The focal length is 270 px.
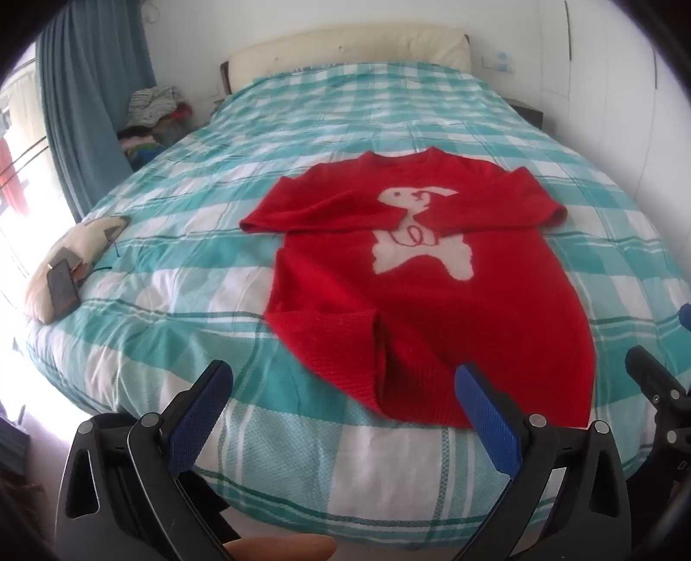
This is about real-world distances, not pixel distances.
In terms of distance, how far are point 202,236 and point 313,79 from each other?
53.16 inches

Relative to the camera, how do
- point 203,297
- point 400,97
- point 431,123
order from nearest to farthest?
point 203,297 < point 431,123 < point 400,97

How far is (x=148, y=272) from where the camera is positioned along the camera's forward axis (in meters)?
0.367

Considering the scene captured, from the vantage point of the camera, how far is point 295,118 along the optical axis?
877 millimetres

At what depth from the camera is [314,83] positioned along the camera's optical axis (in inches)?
46.72

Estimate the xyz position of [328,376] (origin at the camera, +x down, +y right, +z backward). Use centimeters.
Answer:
(6.9, -1.0, -19.8)

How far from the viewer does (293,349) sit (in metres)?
0.219

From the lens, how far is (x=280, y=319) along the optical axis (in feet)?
0.764

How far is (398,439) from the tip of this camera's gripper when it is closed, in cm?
9.3

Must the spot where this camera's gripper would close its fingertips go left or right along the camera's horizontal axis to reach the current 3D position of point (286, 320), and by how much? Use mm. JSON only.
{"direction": "left", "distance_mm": 48}

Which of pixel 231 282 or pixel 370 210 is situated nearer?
pixel 231 282

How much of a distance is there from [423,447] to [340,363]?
91 mm

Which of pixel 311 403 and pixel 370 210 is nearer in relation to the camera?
pixel 311 403

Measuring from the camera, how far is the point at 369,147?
0.533 metres

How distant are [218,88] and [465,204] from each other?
2.187 metres

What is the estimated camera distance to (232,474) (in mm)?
160

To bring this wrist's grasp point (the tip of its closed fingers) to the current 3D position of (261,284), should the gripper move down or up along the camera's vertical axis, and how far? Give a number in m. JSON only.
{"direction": "up", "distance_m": 0.038}

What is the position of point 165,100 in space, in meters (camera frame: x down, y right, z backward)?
(-1.500, -1.421, -1.403)

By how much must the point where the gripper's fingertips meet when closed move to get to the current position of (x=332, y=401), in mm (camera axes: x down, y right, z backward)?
(53, -7, -61)

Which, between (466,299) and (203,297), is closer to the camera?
(466,299)

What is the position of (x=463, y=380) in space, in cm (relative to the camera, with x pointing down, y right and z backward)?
(4.0, 5.2, -10.0)

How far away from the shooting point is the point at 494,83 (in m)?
1.244

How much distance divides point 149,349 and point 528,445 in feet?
1.062

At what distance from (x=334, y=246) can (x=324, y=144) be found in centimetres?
39.5

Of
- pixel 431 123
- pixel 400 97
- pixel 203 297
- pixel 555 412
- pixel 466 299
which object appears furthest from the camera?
pixel 400 97

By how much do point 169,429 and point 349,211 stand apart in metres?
0.344

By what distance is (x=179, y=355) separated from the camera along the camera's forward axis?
0.230m
